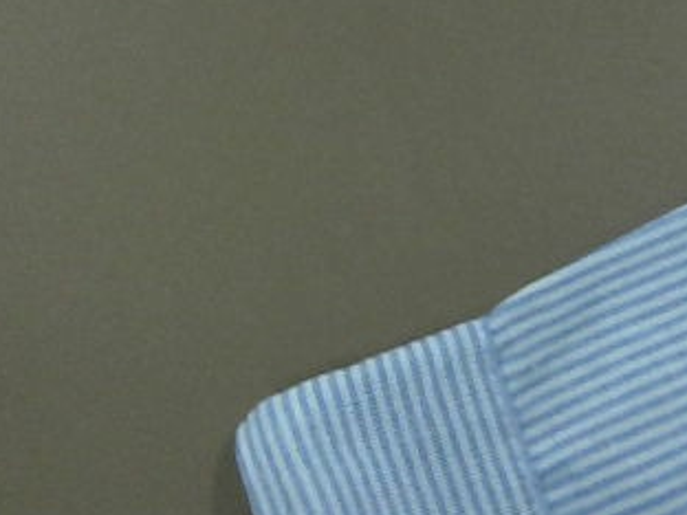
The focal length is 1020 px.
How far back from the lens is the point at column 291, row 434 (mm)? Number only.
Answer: 162
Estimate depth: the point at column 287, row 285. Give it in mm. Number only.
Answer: 174
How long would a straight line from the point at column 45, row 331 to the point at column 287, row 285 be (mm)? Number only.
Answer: 41
